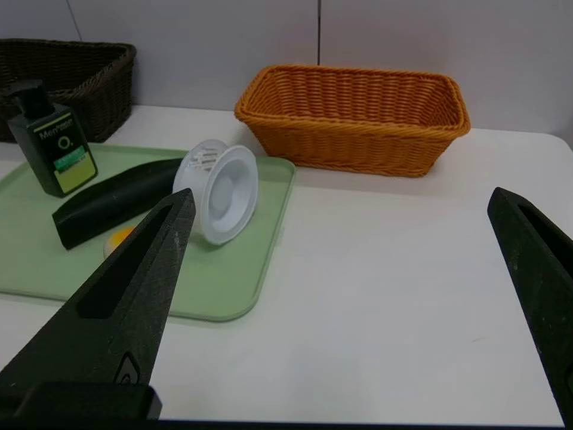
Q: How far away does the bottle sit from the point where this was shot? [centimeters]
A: Around 43.8 cm.
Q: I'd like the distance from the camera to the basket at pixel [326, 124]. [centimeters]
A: Around 45.7 cm.
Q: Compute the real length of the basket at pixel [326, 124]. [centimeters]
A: Around 28.1 cm.
